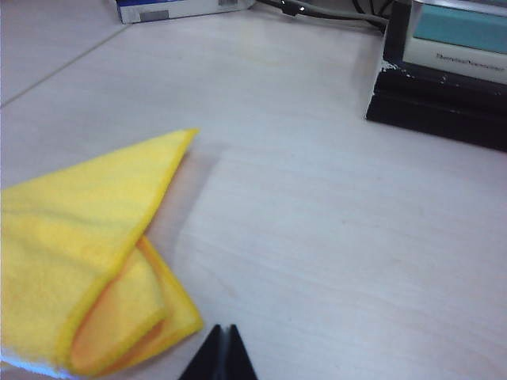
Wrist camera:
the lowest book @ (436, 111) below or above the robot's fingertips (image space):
above
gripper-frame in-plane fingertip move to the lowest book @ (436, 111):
6.6 inches right, then 1.2 inches down
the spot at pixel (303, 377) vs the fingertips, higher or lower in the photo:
lower
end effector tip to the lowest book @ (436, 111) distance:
12.4 inches
